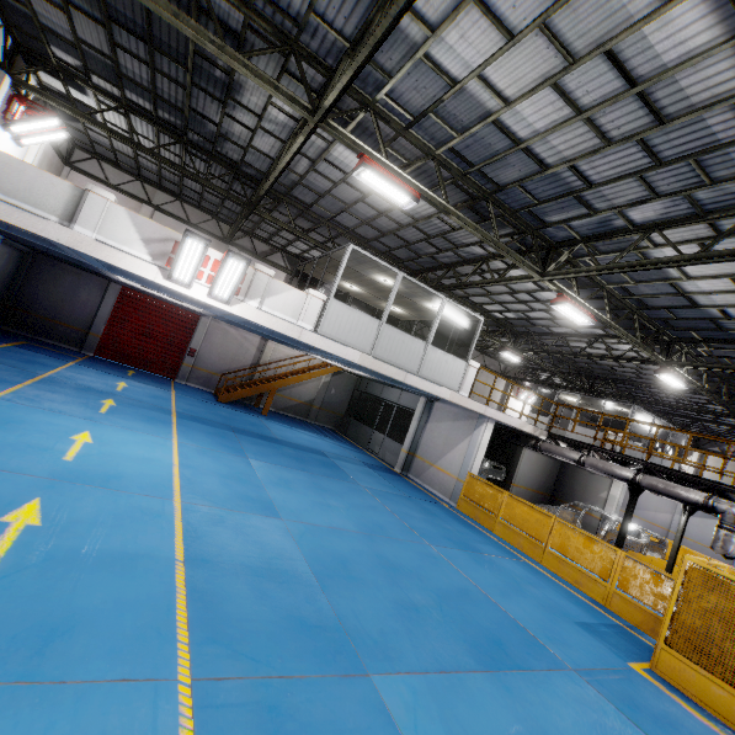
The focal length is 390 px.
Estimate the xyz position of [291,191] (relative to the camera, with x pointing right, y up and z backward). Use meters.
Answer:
(-2.86, 6.61, -14.77)

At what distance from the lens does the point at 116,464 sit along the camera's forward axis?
25.6 ft

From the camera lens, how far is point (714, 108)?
20.1 feet

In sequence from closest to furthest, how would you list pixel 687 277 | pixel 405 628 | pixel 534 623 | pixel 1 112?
pixel 405 628 < pixel 534 623 < pixel 687 277 < pixel 1 112

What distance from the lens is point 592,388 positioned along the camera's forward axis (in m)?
25.3

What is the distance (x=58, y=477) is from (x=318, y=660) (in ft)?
16.9

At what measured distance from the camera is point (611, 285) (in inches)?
507

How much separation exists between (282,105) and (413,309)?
9.24 meters

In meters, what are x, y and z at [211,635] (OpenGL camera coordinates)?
(-1.69, -2.90, -4.30)

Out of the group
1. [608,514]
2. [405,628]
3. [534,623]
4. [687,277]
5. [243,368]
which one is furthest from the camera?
[243,368]

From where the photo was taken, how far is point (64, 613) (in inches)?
153

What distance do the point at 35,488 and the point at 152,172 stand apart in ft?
56.5

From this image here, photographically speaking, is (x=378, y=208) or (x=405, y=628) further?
(x=378, y=208)

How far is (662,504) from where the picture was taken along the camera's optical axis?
32980 millimetres

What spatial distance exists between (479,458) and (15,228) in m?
17.0

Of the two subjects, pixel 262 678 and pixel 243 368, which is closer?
pixel 262 678

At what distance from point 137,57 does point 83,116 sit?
12.3 ft

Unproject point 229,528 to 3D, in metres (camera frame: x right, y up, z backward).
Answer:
(-2.40, -2.81, -6.89)

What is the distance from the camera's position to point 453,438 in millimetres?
16963

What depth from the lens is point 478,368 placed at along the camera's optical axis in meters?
15.0

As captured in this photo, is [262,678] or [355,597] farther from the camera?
[355,597]

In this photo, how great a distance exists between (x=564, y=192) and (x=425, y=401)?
11.3 metres

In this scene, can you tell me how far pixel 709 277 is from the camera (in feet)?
34.4
